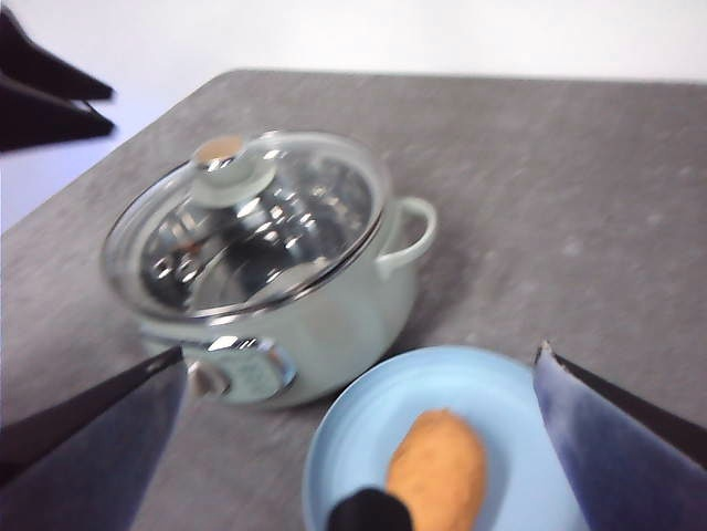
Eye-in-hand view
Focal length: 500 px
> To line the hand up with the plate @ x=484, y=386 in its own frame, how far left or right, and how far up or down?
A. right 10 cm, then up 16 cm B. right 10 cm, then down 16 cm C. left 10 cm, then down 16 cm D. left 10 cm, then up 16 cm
B
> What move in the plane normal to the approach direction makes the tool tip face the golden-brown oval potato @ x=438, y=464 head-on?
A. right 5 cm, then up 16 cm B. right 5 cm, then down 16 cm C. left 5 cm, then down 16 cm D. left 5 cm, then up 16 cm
B
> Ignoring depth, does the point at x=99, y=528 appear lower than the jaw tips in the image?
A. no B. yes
B
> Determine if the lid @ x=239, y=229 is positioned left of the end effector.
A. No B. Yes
B
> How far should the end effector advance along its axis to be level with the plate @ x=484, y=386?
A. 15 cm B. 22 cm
B
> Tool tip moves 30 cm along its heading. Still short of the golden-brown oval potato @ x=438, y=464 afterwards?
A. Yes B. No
B
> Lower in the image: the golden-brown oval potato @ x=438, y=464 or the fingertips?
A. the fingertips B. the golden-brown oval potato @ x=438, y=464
B
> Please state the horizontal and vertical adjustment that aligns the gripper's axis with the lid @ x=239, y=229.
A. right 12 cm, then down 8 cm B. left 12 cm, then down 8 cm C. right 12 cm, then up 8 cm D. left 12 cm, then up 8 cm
B
